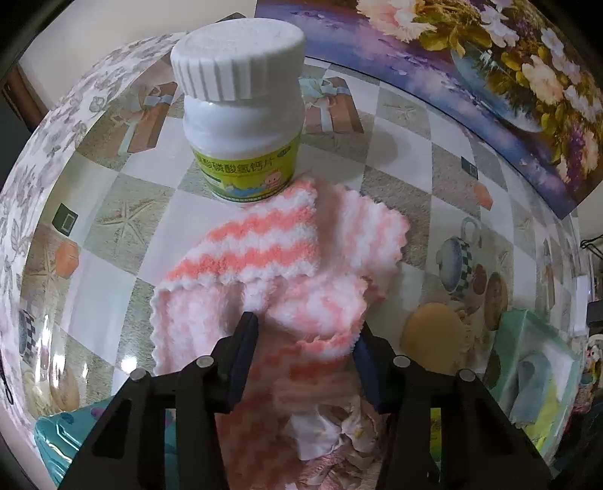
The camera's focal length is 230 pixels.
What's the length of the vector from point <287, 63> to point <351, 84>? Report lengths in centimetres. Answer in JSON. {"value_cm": 19.1}
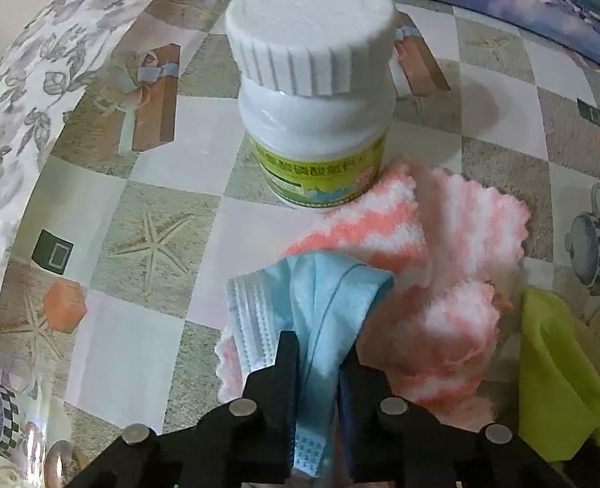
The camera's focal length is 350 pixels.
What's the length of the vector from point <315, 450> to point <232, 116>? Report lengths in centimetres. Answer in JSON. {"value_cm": 18.0}
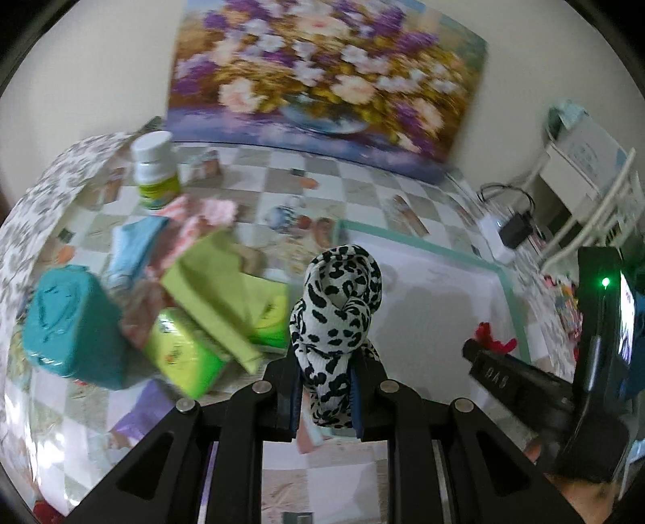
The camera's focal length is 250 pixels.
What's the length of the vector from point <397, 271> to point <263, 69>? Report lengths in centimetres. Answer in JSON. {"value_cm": 40.9}
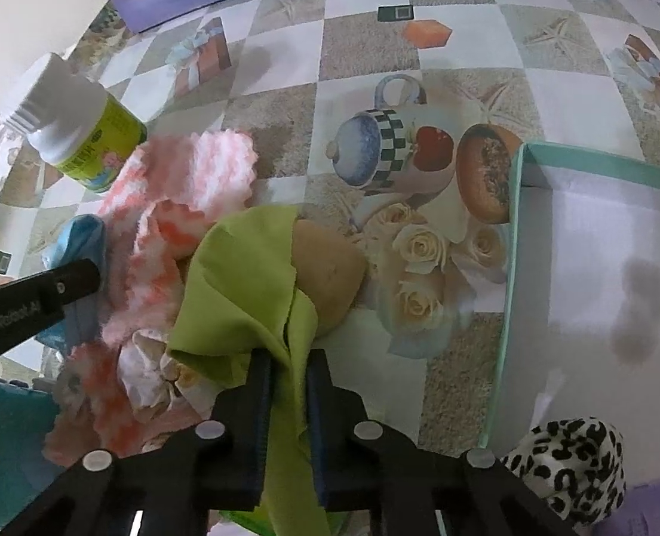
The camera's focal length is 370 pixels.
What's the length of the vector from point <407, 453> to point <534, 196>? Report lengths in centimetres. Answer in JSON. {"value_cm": 12.4}
